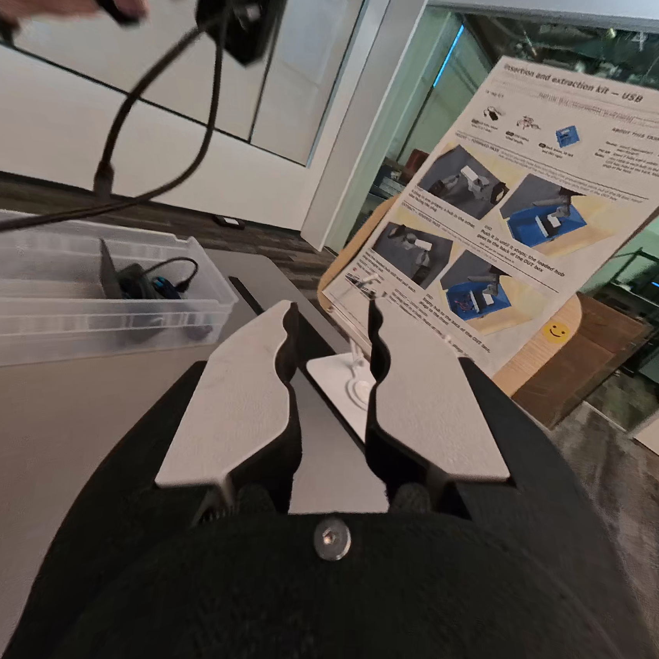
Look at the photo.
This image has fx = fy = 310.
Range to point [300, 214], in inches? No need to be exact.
145
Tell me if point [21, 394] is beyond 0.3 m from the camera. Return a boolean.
true
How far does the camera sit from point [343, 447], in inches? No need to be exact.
19
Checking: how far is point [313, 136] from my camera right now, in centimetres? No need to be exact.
321
